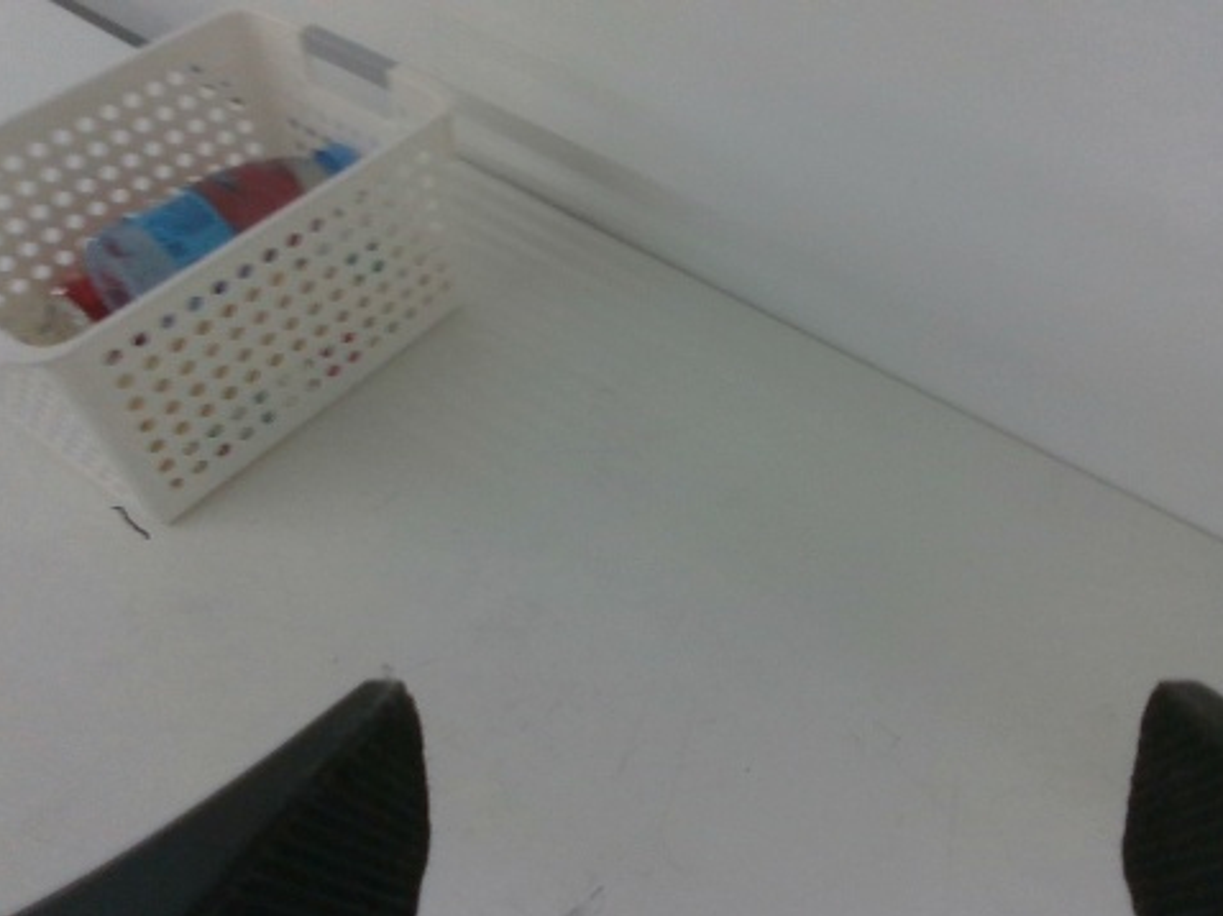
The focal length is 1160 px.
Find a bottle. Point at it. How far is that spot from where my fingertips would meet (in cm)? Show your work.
Where the fingertips would meet: at (781, 767), depth ≈ 11.9 cm
Bottle: at (162, 239), depth ≈ 63.9 cm
Ahead = object depth − fingertip depth = 63.9 − 11.9 = 52.0 cm
Right of the fingertips ≈ -31.1 cm
Down from the fingertips ≈ -15.2 cm
Straight-line distance = √(ahead² + right² + down²) = √(52.0² + (-31.1)² + (-15.2)²) = 62.5 cm
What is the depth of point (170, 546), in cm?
60.1
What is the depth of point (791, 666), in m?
0.581
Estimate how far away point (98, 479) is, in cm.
61.2
